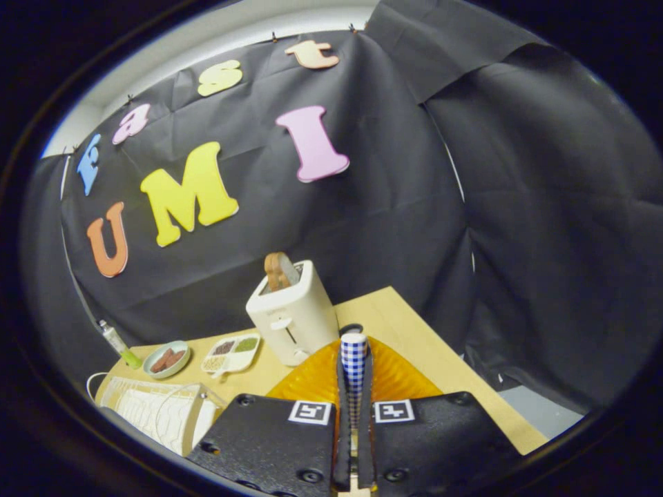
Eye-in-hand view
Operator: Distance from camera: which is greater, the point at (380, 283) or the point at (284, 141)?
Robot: The point at (380, 283).
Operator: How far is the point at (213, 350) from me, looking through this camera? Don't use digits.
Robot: Forty-eight centimetres.
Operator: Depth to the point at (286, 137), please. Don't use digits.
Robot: Sixty-one centimetres.
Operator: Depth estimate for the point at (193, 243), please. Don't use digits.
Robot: Sixty-two centimetres.
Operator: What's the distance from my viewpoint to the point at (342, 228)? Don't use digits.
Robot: Sixty-seven centimetres.
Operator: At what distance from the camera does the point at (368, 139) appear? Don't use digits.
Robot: Sixty-three centimetres.
